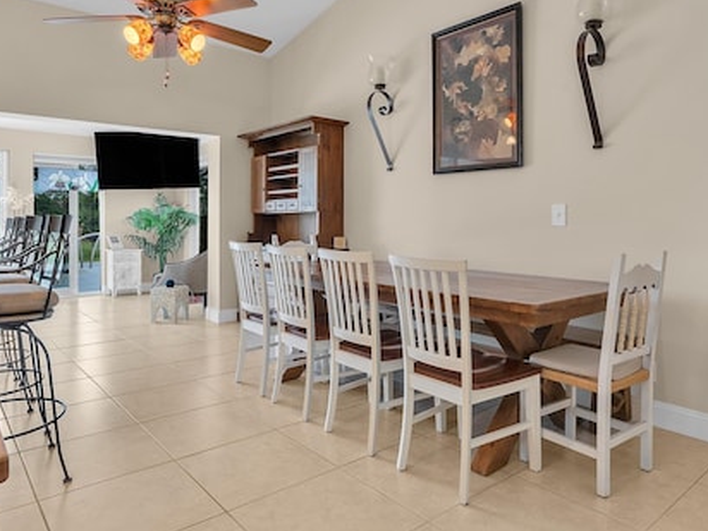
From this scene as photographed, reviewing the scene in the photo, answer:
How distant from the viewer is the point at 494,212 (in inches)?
137

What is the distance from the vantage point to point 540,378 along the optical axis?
2345 mm

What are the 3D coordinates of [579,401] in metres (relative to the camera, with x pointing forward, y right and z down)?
(3.10, 1.34, 0.80)

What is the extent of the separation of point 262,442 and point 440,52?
2880 mm

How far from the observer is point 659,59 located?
266 centimetres

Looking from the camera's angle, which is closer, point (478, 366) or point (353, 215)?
point (478, 366)

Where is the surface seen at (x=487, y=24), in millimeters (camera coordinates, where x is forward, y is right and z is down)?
(3385, 892, -1614)

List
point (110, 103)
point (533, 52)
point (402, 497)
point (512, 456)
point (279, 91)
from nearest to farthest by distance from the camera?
1. point (402, 497)
2. point (512, 456)
3. point (533, 52)
4. point (110, 103)
5. point (279, 91)

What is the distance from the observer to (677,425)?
2.75 m

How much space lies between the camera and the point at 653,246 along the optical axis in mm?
2742

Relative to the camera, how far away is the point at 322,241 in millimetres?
4654

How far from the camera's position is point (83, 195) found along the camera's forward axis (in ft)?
24.9

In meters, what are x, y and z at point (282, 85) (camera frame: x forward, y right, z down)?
(5.51, -0.77, -1.95)

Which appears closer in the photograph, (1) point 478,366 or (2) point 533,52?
(1) point 478,366

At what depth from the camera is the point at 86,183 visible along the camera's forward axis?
24.9 feet

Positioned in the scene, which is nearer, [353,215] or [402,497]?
[402,497]

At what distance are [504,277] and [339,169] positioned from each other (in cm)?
210

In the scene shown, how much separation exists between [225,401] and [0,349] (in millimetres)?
2463

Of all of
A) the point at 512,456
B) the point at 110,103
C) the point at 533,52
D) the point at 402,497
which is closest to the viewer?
the point at 402,497

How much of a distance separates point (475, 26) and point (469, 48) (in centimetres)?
15

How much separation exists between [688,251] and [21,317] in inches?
126

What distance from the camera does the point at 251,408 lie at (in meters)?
3.11

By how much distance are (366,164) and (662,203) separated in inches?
94.8
